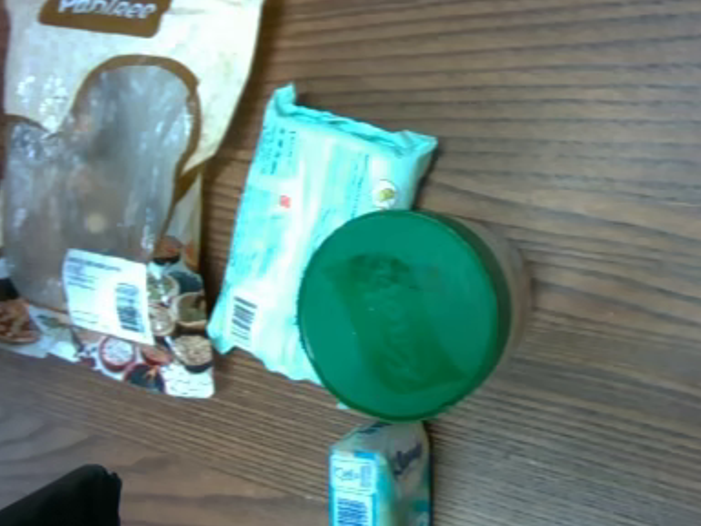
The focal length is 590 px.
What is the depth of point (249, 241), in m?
0.261
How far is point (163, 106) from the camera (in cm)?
26.4
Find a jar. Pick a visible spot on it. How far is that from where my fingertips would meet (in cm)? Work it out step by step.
Where the fingertips would meet: pixel (431, 499), depth ≈ 9.5 cm
Jar: pixel (415, 285), depth ≈ 17.8 cm
Forward = object depth − fingertip depth = 17.8 − 9.5 = 8.3 cm
Right of the fingertips ≈ -0.5 cm
Down from the fingertips ≈ -3.4 cm
Straight-line distance = √(forward² + right² + down²) = √(8.3² + (-0.5)² + (-3.4)²) = 9.0 cm
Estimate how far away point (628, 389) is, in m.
0.242
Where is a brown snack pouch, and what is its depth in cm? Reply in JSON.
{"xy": [136, 26], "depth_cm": 26.7}
